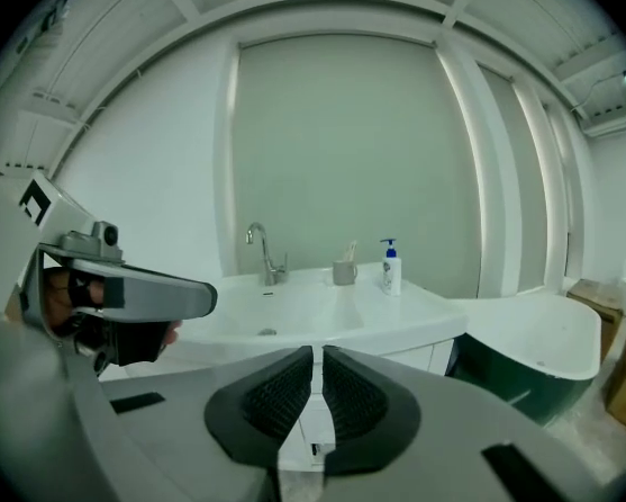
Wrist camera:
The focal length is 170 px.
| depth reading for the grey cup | 644 mm |
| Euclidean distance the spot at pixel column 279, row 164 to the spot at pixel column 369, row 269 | 713 mm |
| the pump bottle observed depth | 473 mm |
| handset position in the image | No handset in view |
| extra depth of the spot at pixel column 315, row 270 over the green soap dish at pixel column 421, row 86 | No green soap dish visible |
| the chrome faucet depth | 694 mm |
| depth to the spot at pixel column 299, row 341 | 263 mm |
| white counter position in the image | column 437, row 306 |
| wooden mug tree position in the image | Not in this picture |
